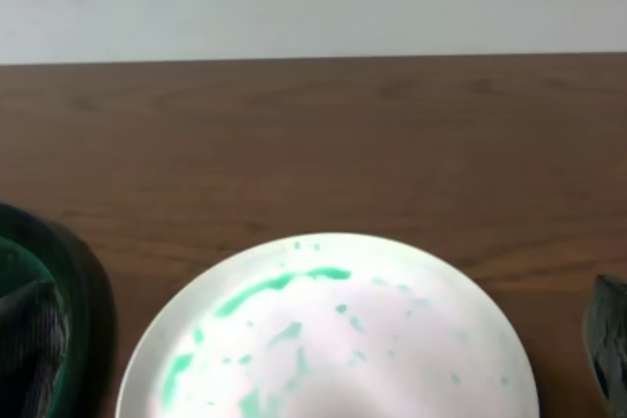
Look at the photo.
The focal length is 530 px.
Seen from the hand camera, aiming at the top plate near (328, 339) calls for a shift down.
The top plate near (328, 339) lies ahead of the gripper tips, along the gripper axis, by 134 millimeters.
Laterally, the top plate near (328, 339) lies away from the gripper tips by 6 millimeters to the right.
